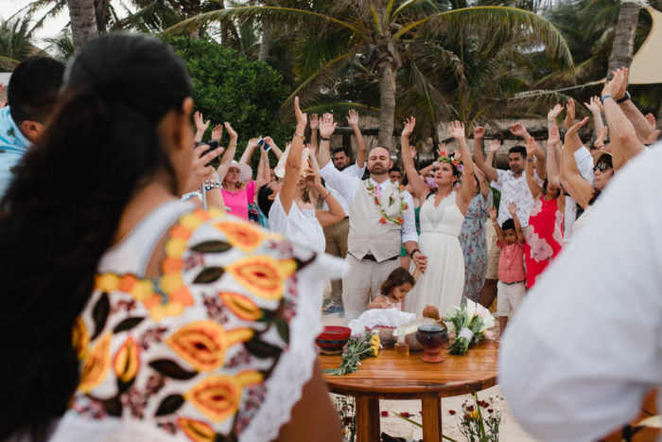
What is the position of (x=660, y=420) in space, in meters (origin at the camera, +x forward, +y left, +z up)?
(1.07, -0.62, -0.38)

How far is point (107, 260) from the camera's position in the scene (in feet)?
3.46

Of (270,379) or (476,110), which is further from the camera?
(476,110)

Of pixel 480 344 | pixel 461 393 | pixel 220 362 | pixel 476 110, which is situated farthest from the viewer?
pixel 476 110

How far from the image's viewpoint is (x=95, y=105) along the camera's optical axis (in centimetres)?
103

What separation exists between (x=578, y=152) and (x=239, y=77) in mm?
7244

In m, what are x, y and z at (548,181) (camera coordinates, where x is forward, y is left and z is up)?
(5.61, -2.16, 0.39)

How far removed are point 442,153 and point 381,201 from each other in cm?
136

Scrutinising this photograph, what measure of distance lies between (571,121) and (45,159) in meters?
4.66

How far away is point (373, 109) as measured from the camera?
665 inches

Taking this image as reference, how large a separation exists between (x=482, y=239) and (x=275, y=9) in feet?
21.6

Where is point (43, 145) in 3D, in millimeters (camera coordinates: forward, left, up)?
(1037, 527, 139)

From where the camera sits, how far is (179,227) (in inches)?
42.1

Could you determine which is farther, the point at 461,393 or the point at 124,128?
the point at 461,393

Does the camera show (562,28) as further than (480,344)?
Yes

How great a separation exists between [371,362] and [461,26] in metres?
9.96

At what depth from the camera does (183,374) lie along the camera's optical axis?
3.35ft

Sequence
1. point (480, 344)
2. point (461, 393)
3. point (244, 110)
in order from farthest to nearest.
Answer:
1. point (244, 110)
2. point (480, 344)
3. point (461, 393)

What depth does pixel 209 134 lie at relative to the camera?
33.9 feet

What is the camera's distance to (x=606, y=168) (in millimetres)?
3992

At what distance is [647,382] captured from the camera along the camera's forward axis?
2.67 feet

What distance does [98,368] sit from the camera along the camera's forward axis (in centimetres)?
101

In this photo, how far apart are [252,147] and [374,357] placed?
4.65 metres
